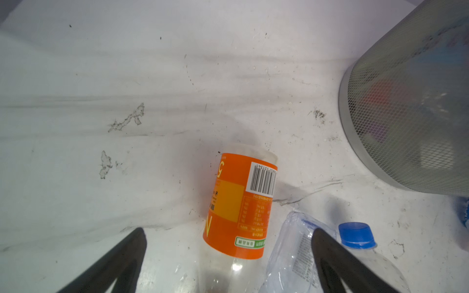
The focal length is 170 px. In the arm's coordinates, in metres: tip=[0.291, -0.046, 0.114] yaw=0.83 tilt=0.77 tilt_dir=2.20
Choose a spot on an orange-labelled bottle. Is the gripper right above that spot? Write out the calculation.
Orange-labelled bottle: at (238, 203)
Spot straight below the gripper: (221, 224)
Error right in the picture ≈ 0.014 m
Error up in the picture ≈ 0.016 m
Picture right, in the arm's axes = (cos(yaw), sin(yaw)) = (cos(0.83), sin(0.83)) = (0.675, 0.738)
Picture up, in the arm's axes = (-sin(yaw), cos(yaw)) = (-0.738, 0.675)
Move = error right × picture right + error up × picture up = 0.014 × (0.675, 0.738) + 0.016 × (-0.738, 0.675) = (-0.002, 0.021) m
Goal = tip + move = (0.291, -0.046) + (-0.002, 0.021) = (0.289, -0.025) m
Length of the move = √((-0.002)² + 0.021²) = 0.021 m
Lined up (within 0.02 m)? 0.021 ≥ 0.02, so no
